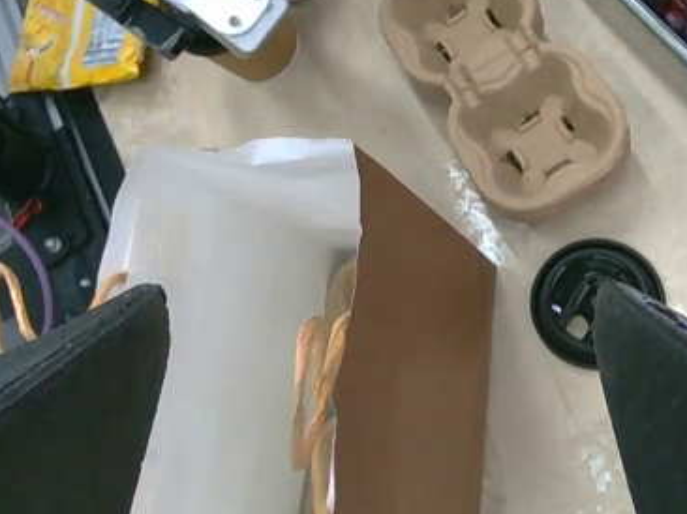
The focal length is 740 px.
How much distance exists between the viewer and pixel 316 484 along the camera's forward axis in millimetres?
287

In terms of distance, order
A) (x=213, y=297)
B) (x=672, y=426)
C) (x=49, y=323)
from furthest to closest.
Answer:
(x=49, y=323) → (x=213, y=297) → (x=672, y=426)

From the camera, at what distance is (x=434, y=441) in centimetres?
39.4

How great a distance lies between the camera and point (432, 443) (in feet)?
1.28

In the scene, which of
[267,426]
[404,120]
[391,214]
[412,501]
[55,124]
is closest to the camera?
[391,214]

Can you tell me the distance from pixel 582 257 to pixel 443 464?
0.592 feet

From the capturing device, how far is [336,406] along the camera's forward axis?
10.60 inches

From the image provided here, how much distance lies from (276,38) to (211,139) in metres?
0.12

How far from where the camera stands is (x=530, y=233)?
530 millimetres

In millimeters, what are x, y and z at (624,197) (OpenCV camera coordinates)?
(198, -42, 508)

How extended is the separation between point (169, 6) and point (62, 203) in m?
0.31

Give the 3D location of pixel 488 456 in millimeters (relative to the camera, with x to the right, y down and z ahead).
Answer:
(101, 137, 512)

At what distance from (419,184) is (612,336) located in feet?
1.45

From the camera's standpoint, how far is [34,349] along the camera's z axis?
108mm

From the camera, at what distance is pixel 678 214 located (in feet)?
1.61

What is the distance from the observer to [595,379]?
1.619 ft

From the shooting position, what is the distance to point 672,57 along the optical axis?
51.2 centimetres

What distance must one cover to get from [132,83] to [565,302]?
1.504ft

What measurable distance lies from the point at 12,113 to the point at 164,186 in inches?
16.85

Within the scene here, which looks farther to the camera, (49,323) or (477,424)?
(49,323)

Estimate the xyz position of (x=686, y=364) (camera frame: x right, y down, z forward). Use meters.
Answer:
(0.048, 0.015, 0.102)

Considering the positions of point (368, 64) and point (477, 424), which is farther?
point (368, 64)

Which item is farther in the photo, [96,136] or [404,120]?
[96,136]
